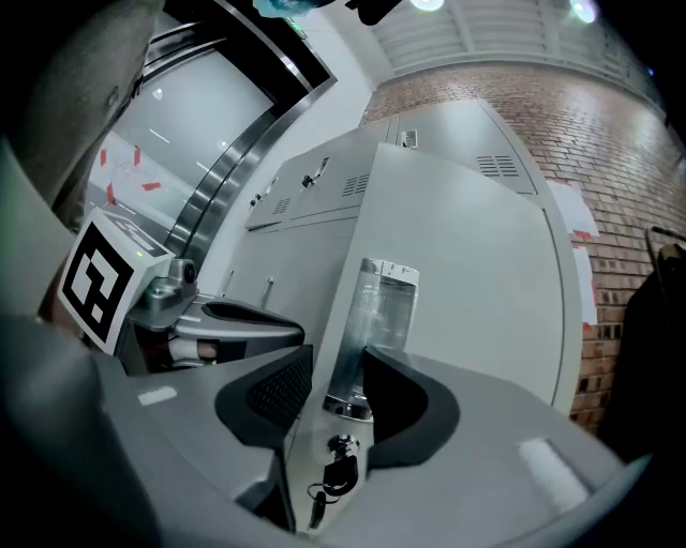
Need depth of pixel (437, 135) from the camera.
28.8 cm.

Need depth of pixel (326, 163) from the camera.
50.1 cm.

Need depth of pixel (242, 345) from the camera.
10.0 cm.

